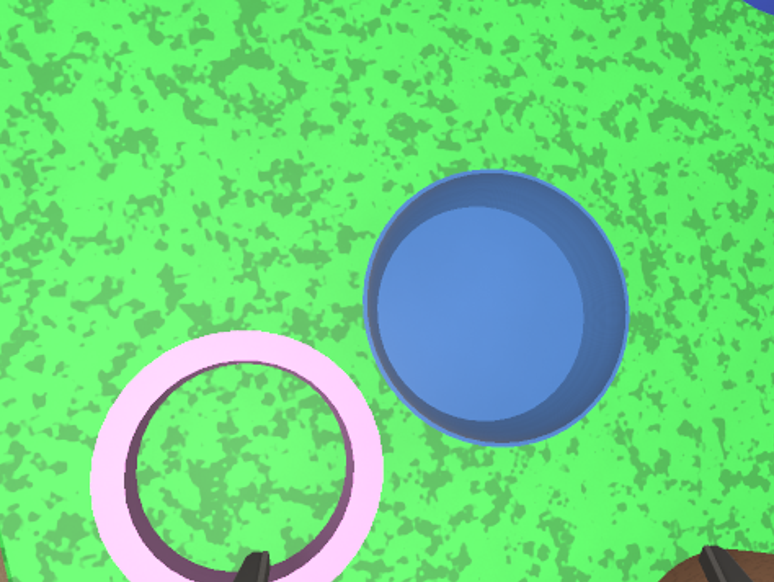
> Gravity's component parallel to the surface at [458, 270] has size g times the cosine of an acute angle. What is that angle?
90 deg
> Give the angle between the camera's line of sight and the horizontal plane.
77 deg
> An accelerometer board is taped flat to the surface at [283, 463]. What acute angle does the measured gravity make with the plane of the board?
90 deg
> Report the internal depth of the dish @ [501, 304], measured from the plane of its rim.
0.022 m
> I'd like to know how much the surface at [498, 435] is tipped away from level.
71 deg
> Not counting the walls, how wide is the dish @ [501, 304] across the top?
0.103 m
